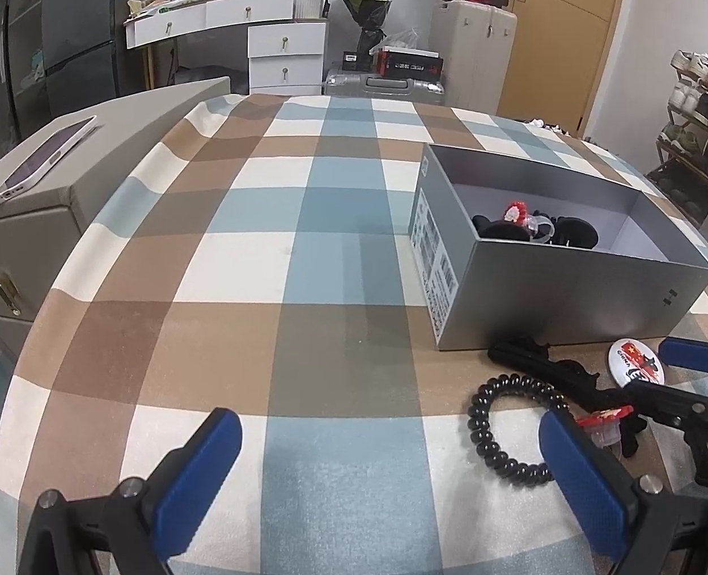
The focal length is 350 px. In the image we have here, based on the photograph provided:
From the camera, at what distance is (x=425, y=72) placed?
1.163m

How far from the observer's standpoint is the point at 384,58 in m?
1.130

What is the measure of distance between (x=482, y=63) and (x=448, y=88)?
0.668 feet

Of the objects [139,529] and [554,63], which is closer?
[139,529]

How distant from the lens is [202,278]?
0.190 meters

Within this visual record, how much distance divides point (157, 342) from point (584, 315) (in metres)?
0.216

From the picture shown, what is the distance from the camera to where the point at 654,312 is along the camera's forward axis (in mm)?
149

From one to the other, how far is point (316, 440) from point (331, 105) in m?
0.472

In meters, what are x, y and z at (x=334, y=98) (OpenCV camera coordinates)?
(-0.037, -0.295, 0.491)

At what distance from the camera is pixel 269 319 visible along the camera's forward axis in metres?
0.170

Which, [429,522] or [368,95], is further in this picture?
[368,95]

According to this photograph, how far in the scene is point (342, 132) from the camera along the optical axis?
373mm

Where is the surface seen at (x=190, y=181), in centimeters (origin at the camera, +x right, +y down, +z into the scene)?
(-14.8, -9.6, 27.8)

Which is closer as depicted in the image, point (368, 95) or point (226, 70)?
point (368, 95)

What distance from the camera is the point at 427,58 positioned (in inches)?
44.11

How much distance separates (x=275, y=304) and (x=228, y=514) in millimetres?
105

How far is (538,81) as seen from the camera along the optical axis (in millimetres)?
1695
